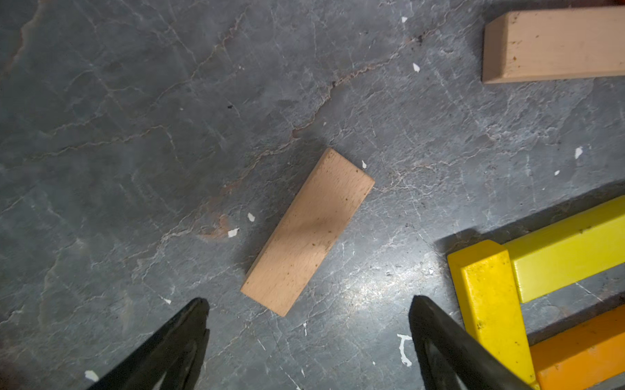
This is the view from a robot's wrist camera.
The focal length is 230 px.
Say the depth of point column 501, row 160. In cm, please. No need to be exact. 14 cm.
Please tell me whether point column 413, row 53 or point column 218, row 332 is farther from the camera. Point column 218, row 332.
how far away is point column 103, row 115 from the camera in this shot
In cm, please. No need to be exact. 12 cm.
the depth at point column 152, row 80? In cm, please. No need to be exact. 12 cm.
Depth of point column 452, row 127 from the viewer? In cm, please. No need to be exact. 13 cm.
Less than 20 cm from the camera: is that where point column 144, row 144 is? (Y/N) Y.
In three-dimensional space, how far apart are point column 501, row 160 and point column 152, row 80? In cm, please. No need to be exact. 20 cm.
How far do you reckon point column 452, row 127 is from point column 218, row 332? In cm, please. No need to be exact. 18 cm.
